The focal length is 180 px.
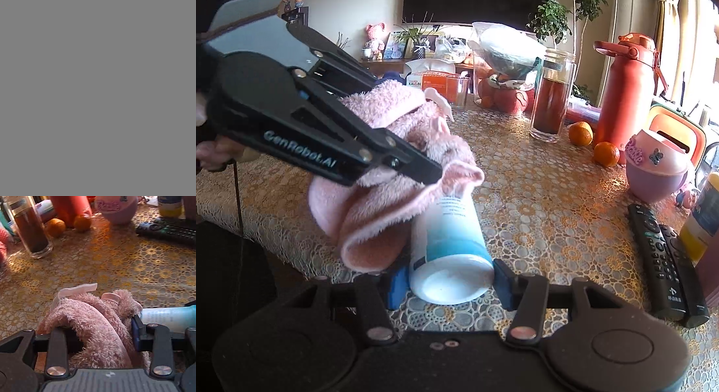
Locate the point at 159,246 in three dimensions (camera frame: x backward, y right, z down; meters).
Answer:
(-0.333, 0.121, -0.093)

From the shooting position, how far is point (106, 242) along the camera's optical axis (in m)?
0.39

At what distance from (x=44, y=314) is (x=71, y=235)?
0.25 meters

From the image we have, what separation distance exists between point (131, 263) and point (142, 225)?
0.366ft

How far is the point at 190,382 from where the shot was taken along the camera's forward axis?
0.05 meters

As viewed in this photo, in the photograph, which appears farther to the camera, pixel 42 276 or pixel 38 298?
pixel 42 276

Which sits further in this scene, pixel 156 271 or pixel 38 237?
pixel 38 237

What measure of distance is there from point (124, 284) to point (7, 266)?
0.34m

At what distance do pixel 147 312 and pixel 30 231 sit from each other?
0.32 metres

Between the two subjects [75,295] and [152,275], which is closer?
[75,295]

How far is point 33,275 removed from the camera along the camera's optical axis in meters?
0.38

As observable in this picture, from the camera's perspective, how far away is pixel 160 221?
1.222 feet

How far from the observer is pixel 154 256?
318 mm

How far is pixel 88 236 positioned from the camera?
42.7 centimetres

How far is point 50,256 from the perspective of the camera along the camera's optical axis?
41.1 cm

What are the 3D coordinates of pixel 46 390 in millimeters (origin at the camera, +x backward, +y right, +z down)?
(-52, -17, 32)

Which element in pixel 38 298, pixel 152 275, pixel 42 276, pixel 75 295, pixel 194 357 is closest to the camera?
pixel 194 357

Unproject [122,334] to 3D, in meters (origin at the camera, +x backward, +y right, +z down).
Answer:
(-0.117, 0.016, 0.027)

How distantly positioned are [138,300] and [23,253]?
0.36 meters

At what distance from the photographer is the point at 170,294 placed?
0.25m

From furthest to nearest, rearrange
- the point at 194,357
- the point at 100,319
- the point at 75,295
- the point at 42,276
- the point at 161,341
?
the point at 42,276
the point at 75,295
the point at 100,319
the point at 161,341
the point at 194,357

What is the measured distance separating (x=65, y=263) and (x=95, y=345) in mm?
297

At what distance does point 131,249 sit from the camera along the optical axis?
347mm
